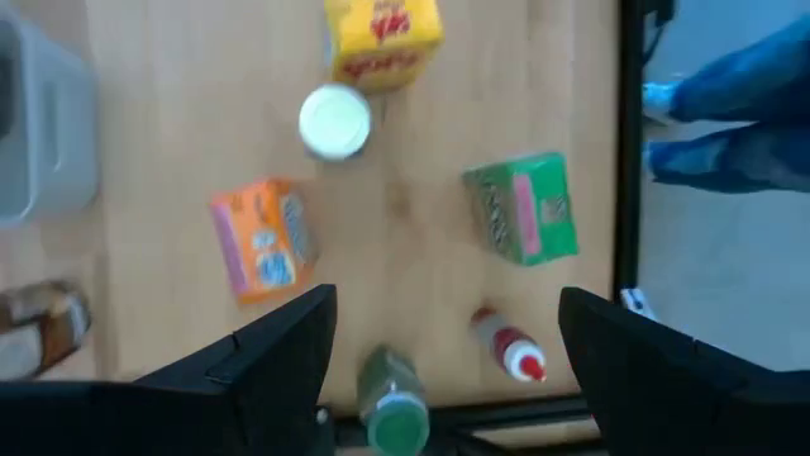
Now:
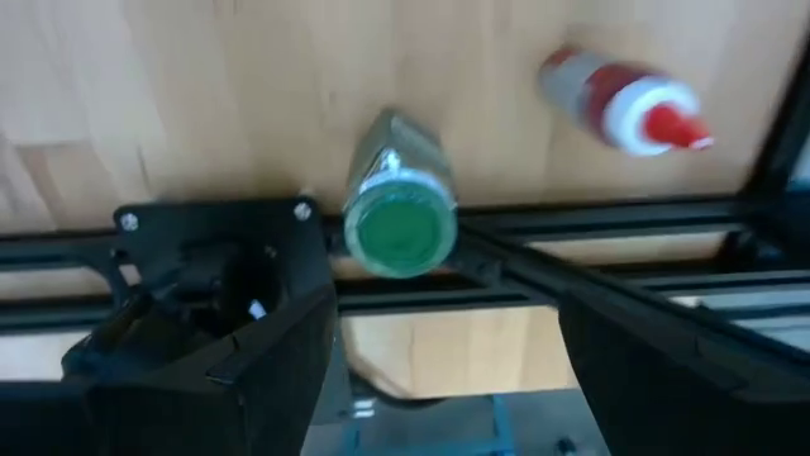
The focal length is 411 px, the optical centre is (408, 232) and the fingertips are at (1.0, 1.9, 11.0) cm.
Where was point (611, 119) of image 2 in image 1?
[507, 361]
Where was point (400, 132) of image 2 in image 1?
[393, 366]
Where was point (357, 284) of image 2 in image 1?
out of view
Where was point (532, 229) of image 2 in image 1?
[474, 424]
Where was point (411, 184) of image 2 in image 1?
[404, 403]
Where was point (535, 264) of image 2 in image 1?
[479, 449]
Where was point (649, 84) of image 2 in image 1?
[522, 343]
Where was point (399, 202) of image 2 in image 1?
[398, 415]
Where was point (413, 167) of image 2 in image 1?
[404, 391]
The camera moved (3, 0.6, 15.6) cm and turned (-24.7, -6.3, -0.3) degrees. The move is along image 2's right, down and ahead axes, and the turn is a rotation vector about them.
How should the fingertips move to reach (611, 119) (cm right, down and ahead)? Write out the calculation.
Match in image 1: (507, 361)
Lens distortion: small
With the camera's turn undone = (507, 361) rotated by (24.7, 6.3, 0.3) degrees = (552, 181)
Disparity in y = 181 - 119 = 62 px
Pixels from centre = 181 - 232 = -51 px
Depth = (focal length * move down - pixels from centre * move ahead) / disparity = (411 * 0.6 - (-51) * 15.6) / 62 = (246.6 - (-795.6)) / 62 = 1042.2 / 62 = 16.8 cm
Right of the camera = (x - centre x) * depth / focal length = (611 - 408) * 16.8 / 411 = 8.3 cm
Down from the camera = (y - centre y) * depth / focal length = (119 - 232) * 16.8 / 411 = -4.6 cm
From the fingertips = (right, down, depth) - fingertips = (8.3, -4.6, 16.8) - (1.0, 1.9, 11.0) = (7.3, -6.5, 5.8) cm
Would the fingertips close on that exact spot? no
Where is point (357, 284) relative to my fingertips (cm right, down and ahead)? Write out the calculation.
Match in image 1: out of view, so can't triangulate
Depth ≈ 29.4 cm
Right of the camera = (x - centre x) * depth / focal length = (357 - 408) * 29.4 / 411 = -3.6 cm
Down from the camera = (y - centre y) * depth / focal length = (284 - 232) * 29.4 / 411 = 3.7 cm
From the fingertips = (right, down, depth) - fingertips = (-3.6, 3.7, 29.4) - (1.0, 1.9, 11.0) = (-4.6, 1.8, 18.4) cm
Would the fingertips close on that exact spot? no
